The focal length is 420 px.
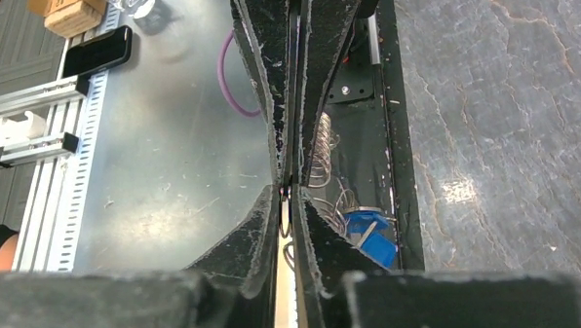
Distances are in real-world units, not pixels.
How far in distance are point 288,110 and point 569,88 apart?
0.448m

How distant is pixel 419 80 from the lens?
1.710 feet

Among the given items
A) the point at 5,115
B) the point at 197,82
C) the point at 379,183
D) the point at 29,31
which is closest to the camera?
the point at 379,183

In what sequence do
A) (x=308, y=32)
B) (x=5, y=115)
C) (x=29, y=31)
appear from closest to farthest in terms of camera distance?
(x=308, y=32), (x=5, y=115), (x=29, y=31)

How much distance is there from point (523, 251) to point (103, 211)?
55.4cm

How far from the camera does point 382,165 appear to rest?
502 mm

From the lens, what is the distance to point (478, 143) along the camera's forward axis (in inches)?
18.58

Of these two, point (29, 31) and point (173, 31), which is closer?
point (173, 31)

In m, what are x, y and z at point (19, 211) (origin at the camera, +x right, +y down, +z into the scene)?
(-1.213, 0.212, 1.873)

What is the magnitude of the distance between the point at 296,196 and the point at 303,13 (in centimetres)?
5.6

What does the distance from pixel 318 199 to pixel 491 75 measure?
0.830ft

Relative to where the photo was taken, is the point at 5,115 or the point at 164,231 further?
the point at 5,115

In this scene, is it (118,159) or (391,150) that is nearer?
(391,150)

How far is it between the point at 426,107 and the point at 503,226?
161 millimetres

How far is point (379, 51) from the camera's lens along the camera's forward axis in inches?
21.95

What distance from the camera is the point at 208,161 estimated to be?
1.945 feet

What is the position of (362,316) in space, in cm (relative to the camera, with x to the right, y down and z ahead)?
(0.6, 1.2, 3.4)

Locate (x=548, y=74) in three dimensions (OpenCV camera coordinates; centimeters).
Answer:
(29.2, -10.2, 46.8)

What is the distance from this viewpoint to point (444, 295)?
3.3 centimetres

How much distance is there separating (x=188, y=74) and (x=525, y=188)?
494 millimetres

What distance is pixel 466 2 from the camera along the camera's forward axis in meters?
0.532

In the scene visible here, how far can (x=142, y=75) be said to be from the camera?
2.282 feet

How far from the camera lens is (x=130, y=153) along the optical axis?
64.9 centimetres
